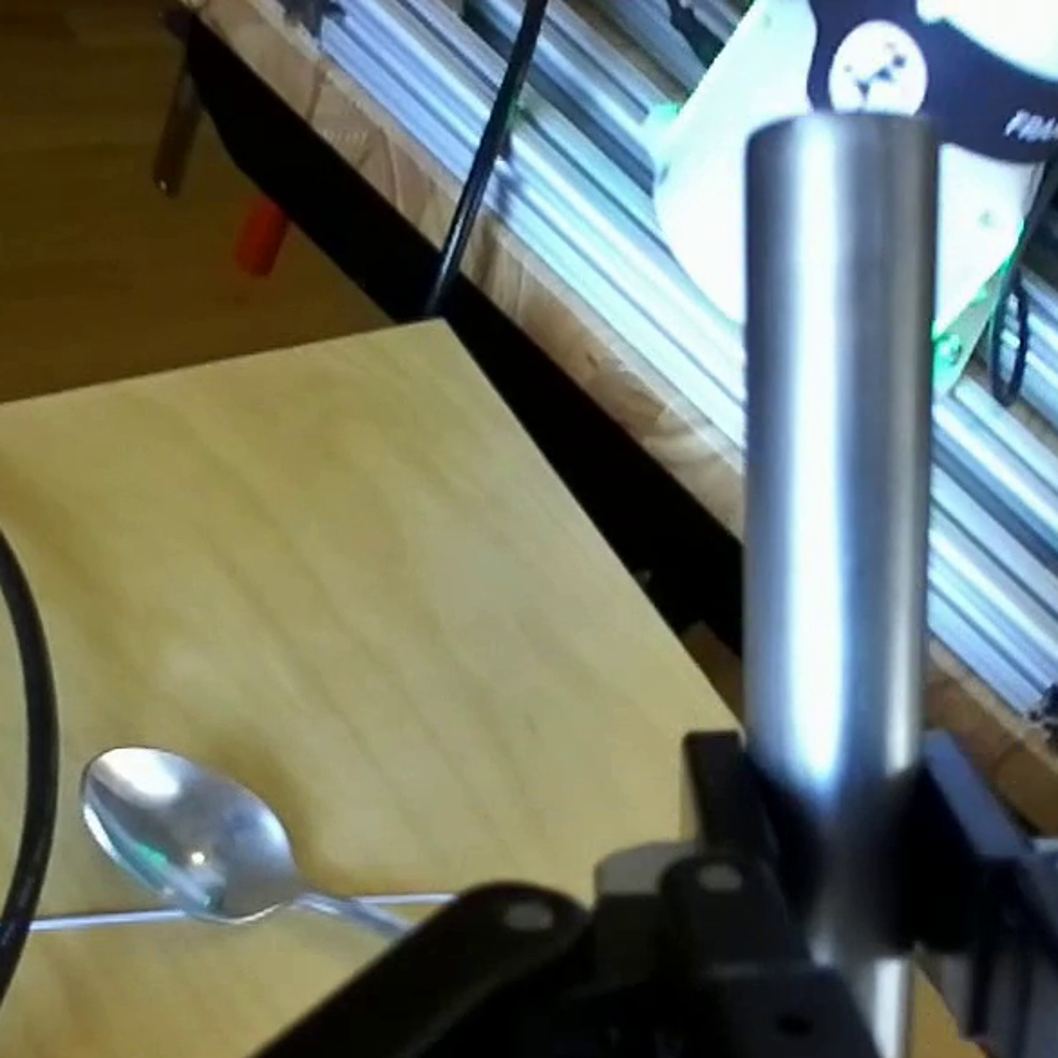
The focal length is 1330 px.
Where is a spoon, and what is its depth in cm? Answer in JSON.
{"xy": [196, 836], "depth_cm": 35.6}
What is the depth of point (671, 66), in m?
0.65
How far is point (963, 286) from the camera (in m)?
0.54
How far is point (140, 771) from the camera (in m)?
0.35
